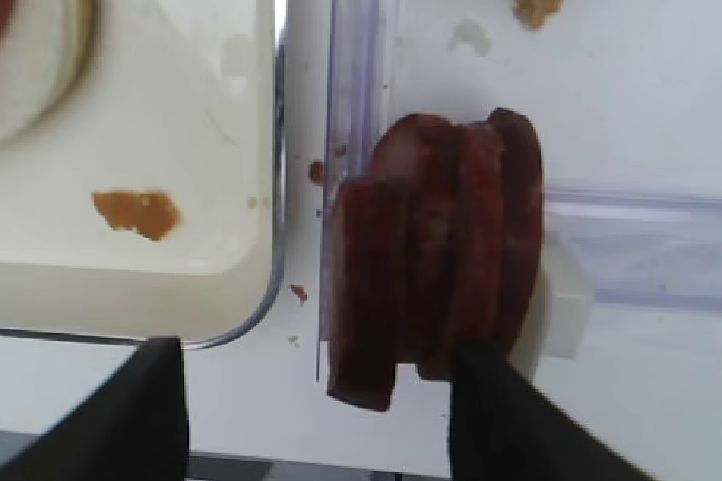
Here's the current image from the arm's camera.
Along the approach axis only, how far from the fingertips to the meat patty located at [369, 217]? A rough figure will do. 3 centimeters
